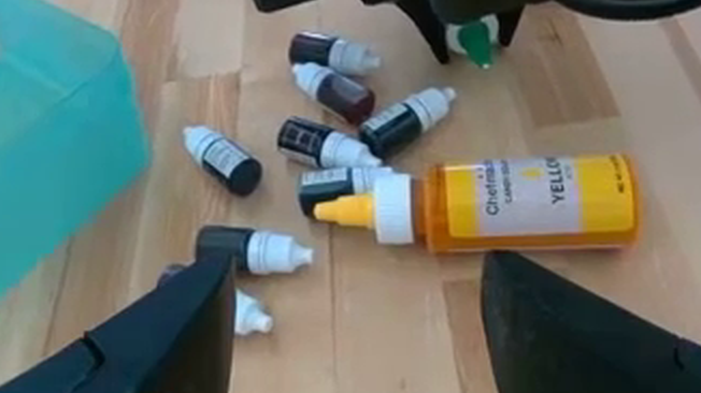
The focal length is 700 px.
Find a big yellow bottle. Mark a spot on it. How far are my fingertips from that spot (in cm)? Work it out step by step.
Where the fingertips would meet: pixel (363, 286), depth ~ 11.0 cm
Big yellow bottle: pixel (549, 200), depth ~ 24.9 cm
Ahead = object depth - fingertip depth = 24.9 - 11.0 = 13.9 cm
Right of the fingertips ~ 7.9 cm
Down from the fingertips ~ -0.6 cm
Distance = sqrt(ahead**2 + right**2 + down**2) = sqrt(13.9**2 + 7.9**2 + (-0.6)**2) = 16.0 cm
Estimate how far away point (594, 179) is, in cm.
24.9
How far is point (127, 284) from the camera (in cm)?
30.1
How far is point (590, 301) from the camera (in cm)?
8.5
